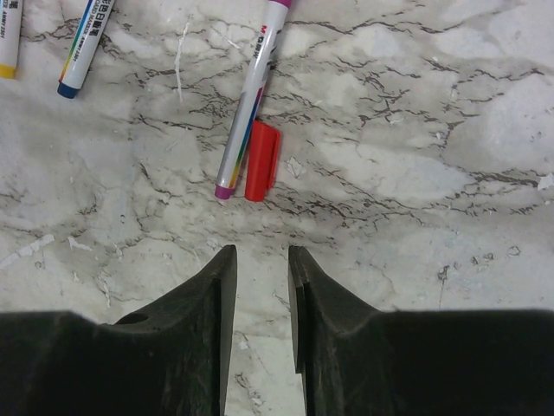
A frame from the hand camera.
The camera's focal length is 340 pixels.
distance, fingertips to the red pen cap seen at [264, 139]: 59 mm
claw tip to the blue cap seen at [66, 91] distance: 144 mm
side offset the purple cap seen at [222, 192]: Left: 23 mm
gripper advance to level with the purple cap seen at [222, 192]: 45 mm
